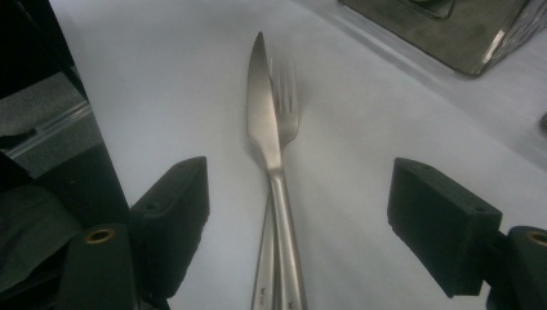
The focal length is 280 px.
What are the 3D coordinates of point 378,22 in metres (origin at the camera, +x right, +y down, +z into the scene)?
(0.090, -0.113, 0.238)

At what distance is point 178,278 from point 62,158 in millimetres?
1238

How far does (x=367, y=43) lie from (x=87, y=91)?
0.850 ft

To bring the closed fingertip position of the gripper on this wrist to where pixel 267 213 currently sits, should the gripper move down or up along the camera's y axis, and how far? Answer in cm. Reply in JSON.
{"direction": "down", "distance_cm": 2.9}

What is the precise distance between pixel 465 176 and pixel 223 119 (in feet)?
0.548

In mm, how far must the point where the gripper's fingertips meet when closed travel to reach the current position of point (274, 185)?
59

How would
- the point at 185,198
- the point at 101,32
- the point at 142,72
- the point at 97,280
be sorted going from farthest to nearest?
the point at 101,32
the point at 142,72
the point at 185,198
the point at 97,280

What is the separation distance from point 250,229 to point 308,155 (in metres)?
0.062

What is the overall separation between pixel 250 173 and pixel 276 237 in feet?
0.165

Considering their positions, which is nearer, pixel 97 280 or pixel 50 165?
pixel 97 280

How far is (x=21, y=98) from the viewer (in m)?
1.250

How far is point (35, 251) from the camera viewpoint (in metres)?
0.209

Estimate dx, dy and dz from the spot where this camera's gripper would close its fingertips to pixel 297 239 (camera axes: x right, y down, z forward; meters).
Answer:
(0.005, 0.043, 0.052)

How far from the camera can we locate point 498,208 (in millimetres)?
154

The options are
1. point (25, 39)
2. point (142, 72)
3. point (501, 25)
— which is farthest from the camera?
point (25, 39)

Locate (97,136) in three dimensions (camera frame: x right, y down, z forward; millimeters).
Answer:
(-673, -72, 1068)

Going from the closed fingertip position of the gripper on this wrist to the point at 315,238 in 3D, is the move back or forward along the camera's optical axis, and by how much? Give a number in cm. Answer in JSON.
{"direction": "forward", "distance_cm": 5.0}

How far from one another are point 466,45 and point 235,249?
7.82 inches

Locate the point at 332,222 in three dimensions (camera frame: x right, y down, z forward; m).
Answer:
(0.035, 0.040, 0.166)

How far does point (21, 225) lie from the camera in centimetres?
22.9

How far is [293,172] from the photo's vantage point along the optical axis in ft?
0.612

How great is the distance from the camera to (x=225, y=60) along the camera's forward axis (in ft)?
0.833

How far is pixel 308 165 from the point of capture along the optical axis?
18.7 cm

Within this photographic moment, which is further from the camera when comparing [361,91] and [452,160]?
[361,91]

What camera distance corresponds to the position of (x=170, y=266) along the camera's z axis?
6.9 centimetres

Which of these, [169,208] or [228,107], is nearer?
[169,208]

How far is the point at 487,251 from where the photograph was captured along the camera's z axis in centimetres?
6.5
